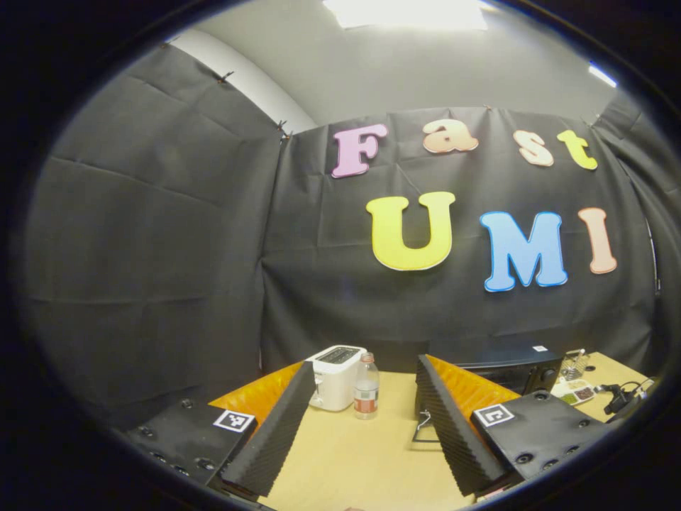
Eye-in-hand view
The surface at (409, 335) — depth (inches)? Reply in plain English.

Along the camera's viewing axis, the surface at (409, 335) is 29.4 inches out.

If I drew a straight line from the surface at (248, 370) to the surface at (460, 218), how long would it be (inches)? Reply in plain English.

The distance separating the surface at (248, 370) and the surface at (460, 218) is roughly 44.5 inches.

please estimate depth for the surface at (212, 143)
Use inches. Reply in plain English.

The surface at (212, 143) is at a depth of 32.9 inches.

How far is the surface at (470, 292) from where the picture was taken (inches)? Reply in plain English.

The camera sees the surface at (470, 292) at a depth of 26.9 inches.

